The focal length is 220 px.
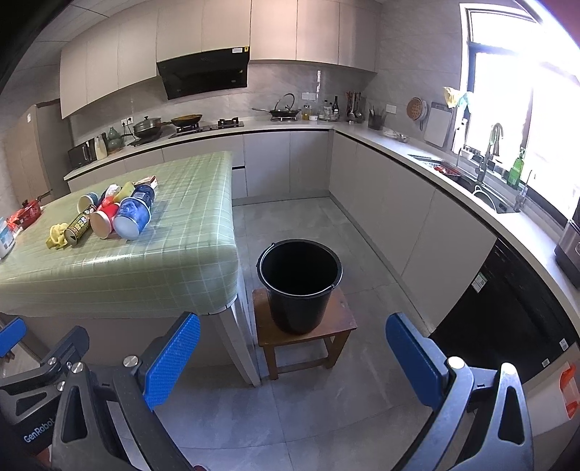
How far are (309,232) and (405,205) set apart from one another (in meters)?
0.857

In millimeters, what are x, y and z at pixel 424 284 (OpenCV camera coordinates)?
(749, 202, 1092)

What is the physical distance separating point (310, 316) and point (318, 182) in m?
1.763

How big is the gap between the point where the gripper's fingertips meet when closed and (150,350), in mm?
83

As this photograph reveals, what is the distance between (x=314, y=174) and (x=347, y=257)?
951 mm

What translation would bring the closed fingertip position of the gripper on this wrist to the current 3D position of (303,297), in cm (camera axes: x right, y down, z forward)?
(3.0, 8.8, 43.4)

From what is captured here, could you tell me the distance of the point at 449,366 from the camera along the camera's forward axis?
62 mm

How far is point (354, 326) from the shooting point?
0.719m

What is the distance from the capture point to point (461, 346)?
76.9 centimetres

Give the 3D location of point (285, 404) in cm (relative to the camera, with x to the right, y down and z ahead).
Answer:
(-2.9, 69.7, 82.4)

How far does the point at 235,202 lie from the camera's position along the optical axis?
2114mm

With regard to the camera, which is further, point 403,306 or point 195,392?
point 403,306

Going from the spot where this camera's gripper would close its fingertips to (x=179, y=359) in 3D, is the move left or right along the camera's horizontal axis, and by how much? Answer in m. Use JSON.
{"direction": "left", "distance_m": 0.054}

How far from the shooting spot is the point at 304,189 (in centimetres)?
217.7

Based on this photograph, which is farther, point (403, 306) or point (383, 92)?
point (383, 92)

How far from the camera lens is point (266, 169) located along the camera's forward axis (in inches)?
77.20

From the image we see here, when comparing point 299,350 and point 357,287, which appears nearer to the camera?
point 299,350

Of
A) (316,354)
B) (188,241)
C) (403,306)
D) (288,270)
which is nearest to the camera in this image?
(188,241)

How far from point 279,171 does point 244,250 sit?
860 mm

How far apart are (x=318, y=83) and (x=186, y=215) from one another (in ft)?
7.540

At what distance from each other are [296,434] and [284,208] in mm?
1835

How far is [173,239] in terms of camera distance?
37.1 cm

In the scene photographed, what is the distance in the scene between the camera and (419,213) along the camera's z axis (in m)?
1.041

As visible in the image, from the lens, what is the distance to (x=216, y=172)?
623mm

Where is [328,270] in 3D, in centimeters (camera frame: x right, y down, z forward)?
(11.5, 6.6, 69.1)

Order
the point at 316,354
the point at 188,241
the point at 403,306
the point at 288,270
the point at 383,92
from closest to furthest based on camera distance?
the point at 188,241 → the point at 288,270 → the point at 316,354 → the point at 403,306 → the point at 383,92

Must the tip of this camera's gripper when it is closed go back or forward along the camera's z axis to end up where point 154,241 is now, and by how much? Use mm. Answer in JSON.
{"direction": "forward", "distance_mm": 240}
